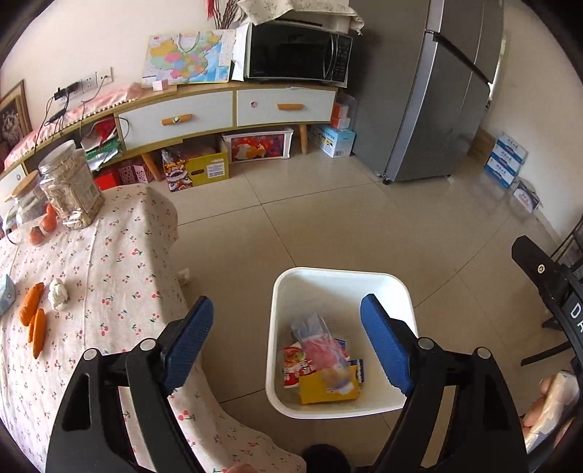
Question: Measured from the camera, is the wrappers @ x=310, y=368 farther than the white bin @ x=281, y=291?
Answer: Yes.

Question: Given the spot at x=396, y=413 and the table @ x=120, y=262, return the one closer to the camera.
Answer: table @ x=120, y=262

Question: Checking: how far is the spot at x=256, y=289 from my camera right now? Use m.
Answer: 0.613

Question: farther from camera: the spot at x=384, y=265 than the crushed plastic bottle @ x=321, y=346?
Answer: Yes.

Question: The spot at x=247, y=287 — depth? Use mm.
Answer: 612

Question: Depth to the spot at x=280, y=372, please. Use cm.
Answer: 38.6

